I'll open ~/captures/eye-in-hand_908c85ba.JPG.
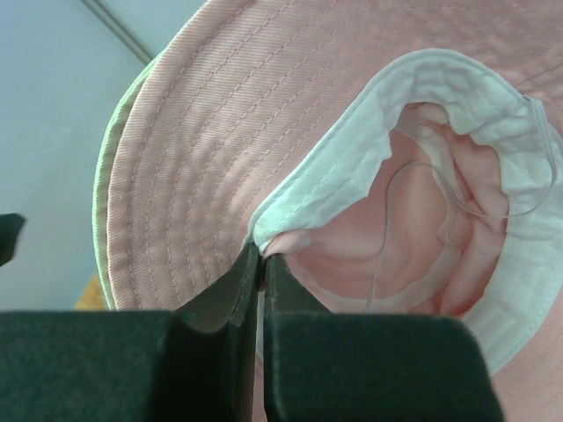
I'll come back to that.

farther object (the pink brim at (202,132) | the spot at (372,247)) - the spot at (372,247)
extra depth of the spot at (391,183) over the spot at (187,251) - 5 cm
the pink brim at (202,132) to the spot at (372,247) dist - 11 cm
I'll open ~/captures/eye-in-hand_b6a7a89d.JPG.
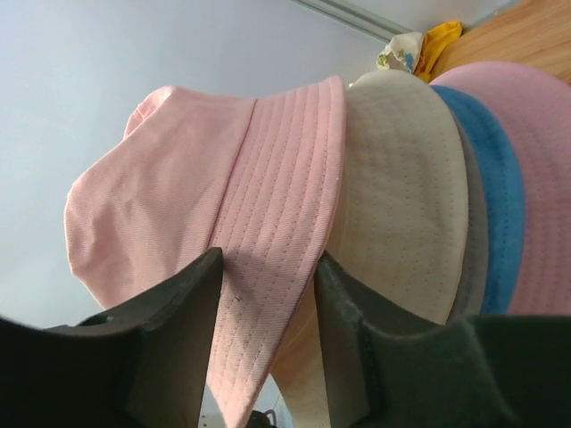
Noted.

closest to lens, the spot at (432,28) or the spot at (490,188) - the spot at (490,188)
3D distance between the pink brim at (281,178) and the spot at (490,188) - 10 cm
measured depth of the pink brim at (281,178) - 15 cm
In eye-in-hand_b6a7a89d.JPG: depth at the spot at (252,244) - 14 cm
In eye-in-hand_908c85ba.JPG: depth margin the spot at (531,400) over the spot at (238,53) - 7 cm
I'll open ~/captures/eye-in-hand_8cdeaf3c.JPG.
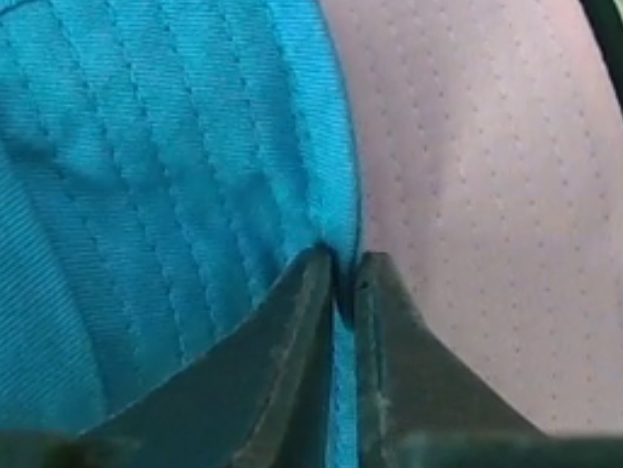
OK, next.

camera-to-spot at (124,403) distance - 14 cm
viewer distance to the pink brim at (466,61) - 16 cm
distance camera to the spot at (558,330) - 17 cm
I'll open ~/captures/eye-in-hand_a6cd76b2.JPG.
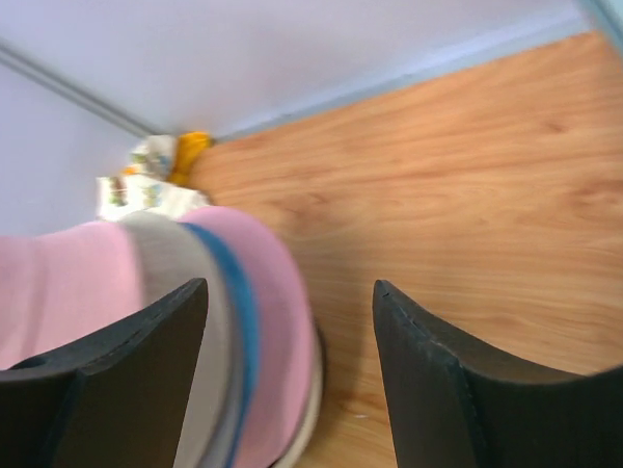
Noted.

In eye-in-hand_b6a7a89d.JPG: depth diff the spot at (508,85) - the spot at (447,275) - 5 cm
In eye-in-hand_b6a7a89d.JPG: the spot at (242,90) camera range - 74 cm
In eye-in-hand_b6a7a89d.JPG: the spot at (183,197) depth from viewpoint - 17 cm
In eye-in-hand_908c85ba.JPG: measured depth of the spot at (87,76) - 78 cm
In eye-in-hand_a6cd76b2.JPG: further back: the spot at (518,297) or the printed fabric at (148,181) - the printed fabric at (148,181)
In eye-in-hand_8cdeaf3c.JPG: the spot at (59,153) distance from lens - 14 cm
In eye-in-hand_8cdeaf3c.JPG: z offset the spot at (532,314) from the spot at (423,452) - 13 cm
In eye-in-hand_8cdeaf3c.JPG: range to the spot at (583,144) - 16 cm
